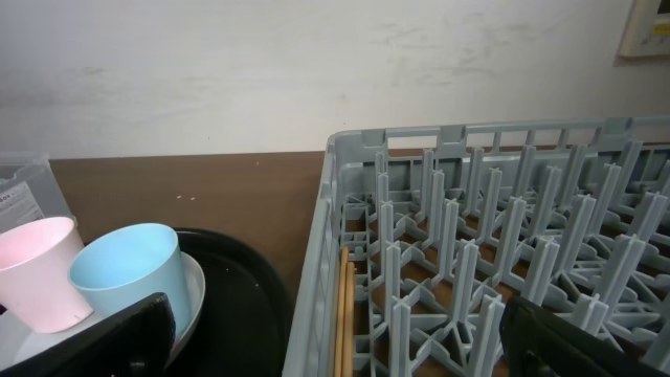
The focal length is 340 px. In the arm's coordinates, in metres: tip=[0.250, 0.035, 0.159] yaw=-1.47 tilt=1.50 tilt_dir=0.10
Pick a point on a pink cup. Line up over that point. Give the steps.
Pink cup: at (38, 297)
Going straight down, the gripper lands: below the image
Error right in the image ≈ -0.246 m
Error up in the image ≈ 0.127 m
Image right, in the arm's axes = (cos(yaw), sin(yaw)) = (cos(-1.47), sin(-1.47)) = (0.101, -0.995)
Image up, in the arm's axes = (-sin(yaw), cos(yaw)) = (0.995, 0.101)
Move = error right × image right + error up × image up = -0.246 × (0.101, -0.995) + 0.127 × (0.995, 0.101) = (0.102, 0.258) m
Target = tip + move = (0.250, 0.035) + (0.102, 0.258) = (0.352, 0.293) m
Distance to move = √(0.102² + 0.258²) = 0.277 m
Lined up before moving (within 0.02 m)? 0.277 ≥ 0.02, so no
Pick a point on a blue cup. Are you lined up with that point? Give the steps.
Blue cup: at (127, 267)
Going straight down, the gripper lands: below the image
Error right in the image ≈ -0.183 m
Error up in the image ≈ 0.150 m
Image right, in the arm's axes = (cos(yaw), sin(yaw)) = (cos(-1.47), sin(-1.47)) = (0.101, -0.995)
Image up, in the arm's axes = (-sin(yaw), cos(yaw)) = (0.995, 0.101)
Move = error right × image right + error up × image up = -0.183 × (0.101, -0.995) + 0.150 × (0.995, 0.101) = (0.131, 0.197) m
Target = tip + move = (0.250, 0.035) + (0.131, 0.197) = (0.381, 0.232) m
Distance to move = √(0.131² + 0.197²) = 0.237 m
Lined up (within 0.02 m)? 0.237 ≥ 0.02, so no
